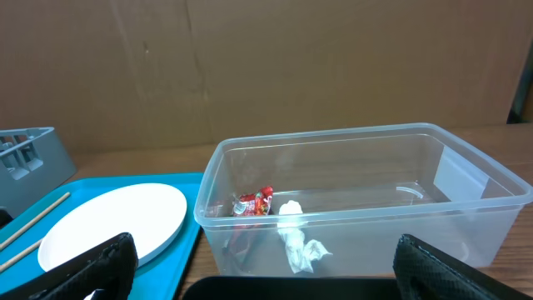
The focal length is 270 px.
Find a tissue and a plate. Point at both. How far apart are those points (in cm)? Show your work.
Tissue: at (302, 253), depth ≈ 27.9 cm
Plate: at (141, 209), depth ≈ 42.4 cm
Offset in the image plane ≈ 23.3 cm
Depth offset = 42.4 - 27.9 = 14.5 cm
Straight-line distance = √(offset in the image plane² + depth offset²) = √(23.3² + 14.5²) = 27.4 cm
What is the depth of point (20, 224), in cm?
41.4
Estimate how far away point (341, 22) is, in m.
0.528
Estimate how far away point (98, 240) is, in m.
0.370
